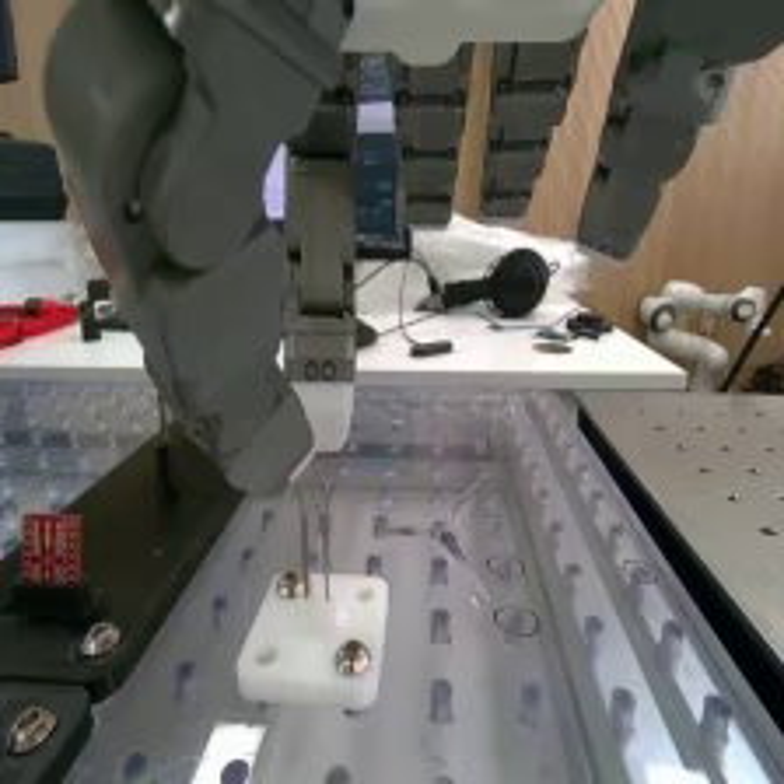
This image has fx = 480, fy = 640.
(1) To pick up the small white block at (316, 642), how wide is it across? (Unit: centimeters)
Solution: roughly 4.0 centimeters
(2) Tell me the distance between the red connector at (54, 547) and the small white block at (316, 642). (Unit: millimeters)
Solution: Best guess: 90 millimeters.
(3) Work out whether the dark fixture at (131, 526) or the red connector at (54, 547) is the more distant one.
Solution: That's the dark fixture.
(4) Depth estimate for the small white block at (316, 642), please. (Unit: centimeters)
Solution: Its depth is about 14.1 centimeters.
